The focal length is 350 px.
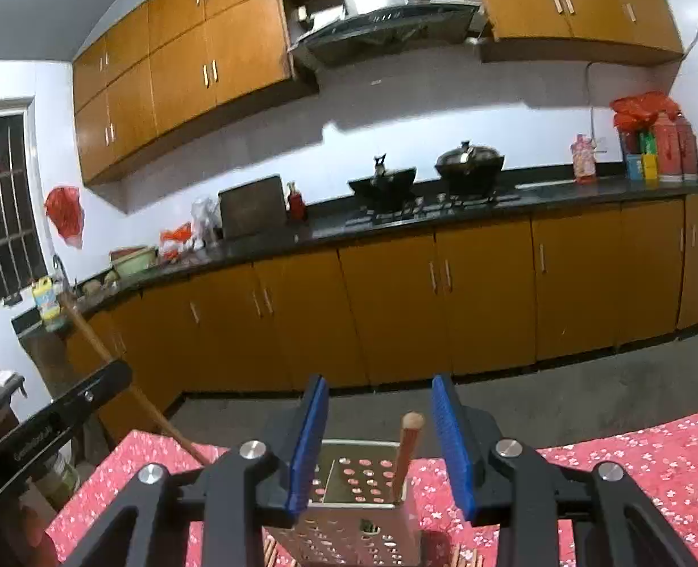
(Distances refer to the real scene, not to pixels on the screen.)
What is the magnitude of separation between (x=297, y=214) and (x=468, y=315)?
1.046 m

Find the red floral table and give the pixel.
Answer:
(667, 496)

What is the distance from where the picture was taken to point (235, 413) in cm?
163.8

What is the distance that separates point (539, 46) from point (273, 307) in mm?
1739

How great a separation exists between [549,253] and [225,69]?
1661 millimetres

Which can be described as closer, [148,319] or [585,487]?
[585,487]

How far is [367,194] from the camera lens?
4.873ft

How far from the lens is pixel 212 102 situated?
1.449 meters

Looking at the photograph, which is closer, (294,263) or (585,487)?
(585,487)

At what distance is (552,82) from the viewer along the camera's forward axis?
1.394 metres

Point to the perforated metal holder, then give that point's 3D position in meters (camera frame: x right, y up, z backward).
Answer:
(351, 522), at (-0.002, -0.169, -0.206)

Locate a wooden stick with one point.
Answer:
[406,459]

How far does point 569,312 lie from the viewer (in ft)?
4.063

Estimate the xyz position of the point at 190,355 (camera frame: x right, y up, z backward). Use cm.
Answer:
(-85.1, -37.2, -170.5)

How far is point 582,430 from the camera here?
96.3 cm

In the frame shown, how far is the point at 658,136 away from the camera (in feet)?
3.483

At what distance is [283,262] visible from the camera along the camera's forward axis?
1.412 m

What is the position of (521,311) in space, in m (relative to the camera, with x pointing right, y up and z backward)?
(0.692, -0.110, -1.284)

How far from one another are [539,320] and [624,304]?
1.396ft

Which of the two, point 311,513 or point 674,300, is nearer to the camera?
point 311,513
